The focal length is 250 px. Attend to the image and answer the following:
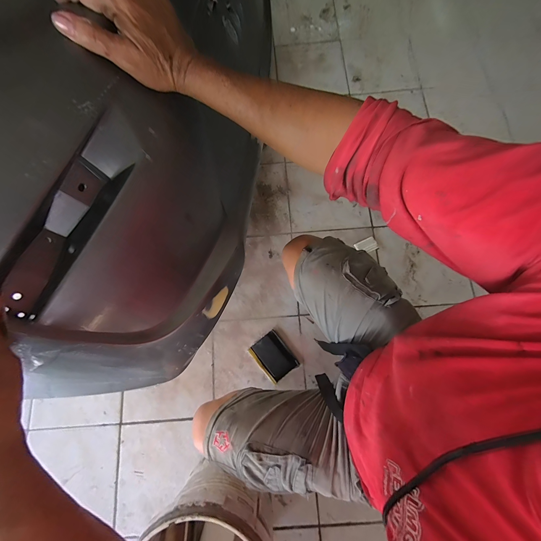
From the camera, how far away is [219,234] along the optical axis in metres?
0.45

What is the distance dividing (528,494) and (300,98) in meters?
0.37

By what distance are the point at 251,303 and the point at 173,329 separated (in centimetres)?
48.6

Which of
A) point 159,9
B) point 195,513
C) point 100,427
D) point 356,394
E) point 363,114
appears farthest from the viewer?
point 100,427

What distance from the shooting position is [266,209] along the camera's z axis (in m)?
0.94

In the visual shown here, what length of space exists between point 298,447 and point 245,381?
0.36m

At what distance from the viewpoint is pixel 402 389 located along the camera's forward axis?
31.1 centimetres

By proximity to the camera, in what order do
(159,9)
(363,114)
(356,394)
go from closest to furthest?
(363,114) → (159,9) → (356,394)

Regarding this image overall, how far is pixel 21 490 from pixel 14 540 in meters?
0.03

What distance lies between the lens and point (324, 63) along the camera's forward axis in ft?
3.39

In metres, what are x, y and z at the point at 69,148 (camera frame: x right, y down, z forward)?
(-0.205, -0.124, 0.254)

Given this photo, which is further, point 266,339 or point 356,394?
point 266,339

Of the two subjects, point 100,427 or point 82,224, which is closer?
point 82,224

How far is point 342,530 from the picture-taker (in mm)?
712

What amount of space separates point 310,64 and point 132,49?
1.04 meters

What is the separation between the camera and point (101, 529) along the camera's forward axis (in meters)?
0.22

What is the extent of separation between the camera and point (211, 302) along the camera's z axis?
0.43 metres

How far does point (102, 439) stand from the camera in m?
0.79

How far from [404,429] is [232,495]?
1.575 feet

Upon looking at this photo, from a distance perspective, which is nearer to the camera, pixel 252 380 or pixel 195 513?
pixel 195 513

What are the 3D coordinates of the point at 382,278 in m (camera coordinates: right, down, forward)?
(0.252, 0.017, 0.561)

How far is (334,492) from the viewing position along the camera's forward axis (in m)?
0.48

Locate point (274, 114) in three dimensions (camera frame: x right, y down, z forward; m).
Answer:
(0.005, -0.177, 0.284)
